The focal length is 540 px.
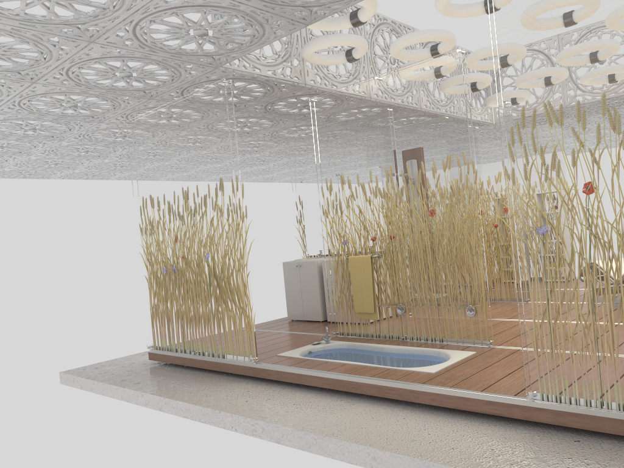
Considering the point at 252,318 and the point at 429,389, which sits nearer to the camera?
the point at 429,389

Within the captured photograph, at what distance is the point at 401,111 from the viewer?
202 inches

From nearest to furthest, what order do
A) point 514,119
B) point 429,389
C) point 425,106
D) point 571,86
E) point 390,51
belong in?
point 571,86, point 514,119, point 429,389, point 425,106, point 390,51

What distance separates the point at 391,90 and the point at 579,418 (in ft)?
10.9

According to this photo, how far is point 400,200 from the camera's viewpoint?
17.0 feet

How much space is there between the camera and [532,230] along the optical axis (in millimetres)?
3113

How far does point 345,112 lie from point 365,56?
5.87ft

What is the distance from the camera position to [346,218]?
565 centimetres

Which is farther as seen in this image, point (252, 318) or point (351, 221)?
point (351, 221)

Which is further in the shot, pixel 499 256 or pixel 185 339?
pixel 499 256

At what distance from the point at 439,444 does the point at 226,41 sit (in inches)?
137

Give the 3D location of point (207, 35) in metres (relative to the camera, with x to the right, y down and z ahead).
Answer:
(-0.84, -1.60, 4.35)

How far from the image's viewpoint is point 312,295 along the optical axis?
6993mm

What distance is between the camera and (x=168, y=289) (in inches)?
226

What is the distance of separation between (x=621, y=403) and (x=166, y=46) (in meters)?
4.12

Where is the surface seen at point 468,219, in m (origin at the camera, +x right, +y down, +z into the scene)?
(1.37, -0.13, 4.72)

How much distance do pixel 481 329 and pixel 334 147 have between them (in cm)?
235

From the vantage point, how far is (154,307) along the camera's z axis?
5.97 m

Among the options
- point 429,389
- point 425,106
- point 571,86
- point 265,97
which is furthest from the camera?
point 265,97

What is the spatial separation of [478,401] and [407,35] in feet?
12.5

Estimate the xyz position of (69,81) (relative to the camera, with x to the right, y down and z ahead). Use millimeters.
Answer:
(-2320, -1456, 5175)

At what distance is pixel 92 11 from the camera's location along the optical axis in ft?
12.4

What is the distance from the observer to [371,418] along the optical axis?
12.0 ft
